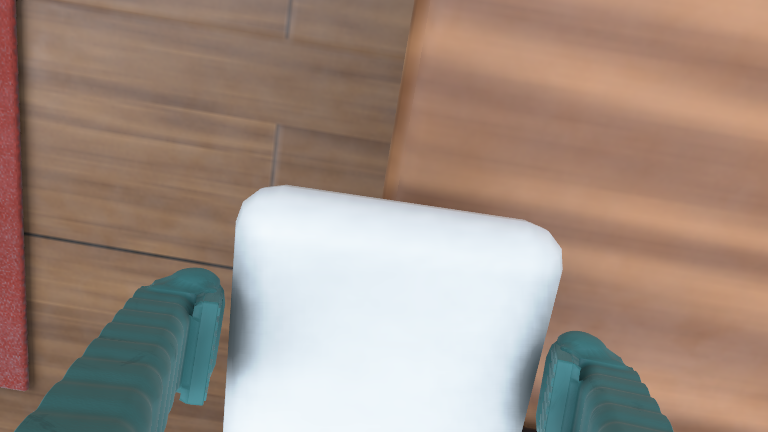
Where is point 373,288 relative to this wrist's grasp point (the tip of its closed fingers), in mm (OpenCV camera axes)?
(-3, -31, -20)

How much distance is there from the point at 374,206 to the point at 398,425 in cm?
9.2

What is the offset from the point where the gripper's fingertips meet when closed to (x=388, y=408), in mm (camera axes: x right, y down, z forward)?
(3, 20, 0)

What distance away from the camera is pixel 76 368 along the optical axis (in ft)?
0.556

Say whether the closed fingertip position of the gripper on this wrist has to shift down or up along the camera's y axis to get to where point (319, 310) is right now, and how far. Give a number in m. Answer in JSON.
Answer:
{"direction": "up", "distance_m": 0.022}

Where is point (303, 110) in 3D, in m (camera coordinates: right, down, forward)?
(-0.123, -0.161, 1.120)

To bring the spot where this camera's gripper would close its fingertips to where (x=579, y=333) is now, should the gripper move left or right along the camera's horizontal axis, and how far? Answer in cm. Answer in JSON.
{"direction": "right", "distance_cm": 7.8}

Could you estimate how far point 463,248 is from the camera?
272mm

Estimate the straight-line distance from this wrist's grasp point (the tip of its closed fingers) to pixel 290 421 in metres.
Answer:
0.046

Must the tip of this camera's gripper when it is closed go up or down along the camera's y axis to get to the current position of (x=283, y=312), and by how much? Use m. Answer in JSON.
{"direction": "up", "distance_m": 0.021}

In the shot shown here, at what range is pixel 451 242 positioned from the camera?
273 mm

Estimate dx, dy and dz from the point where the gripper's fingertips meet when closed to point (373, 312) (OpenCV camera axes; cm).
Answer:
(-0.3, -2.1, -1.6)

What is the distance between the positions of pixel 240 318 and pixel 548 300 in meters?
0.120

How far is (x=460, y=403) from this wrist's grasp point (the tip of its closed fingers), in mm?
36

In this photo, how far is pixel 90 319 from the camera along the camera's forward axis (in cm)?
128.3

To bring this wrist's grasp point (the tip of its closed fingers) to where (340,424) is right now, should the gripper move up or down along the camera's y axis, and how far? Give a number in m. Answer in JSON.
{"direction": "down", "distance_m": 0.028}

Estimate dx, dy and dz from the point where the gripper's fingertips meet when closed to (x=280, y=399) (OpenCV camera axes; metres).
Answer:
(-0.041, 0.017, 0.002)

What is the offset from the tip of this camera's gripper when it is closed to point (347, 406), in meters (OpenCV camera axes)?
(-0.014, 0.019, 0.001)

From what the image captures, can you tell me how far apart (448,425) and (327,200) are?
0.105m

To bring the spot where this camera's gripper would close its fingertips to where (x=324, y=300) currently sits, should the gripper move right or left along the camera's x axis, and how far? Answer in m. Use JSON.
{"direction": "left", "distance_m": 0.021}
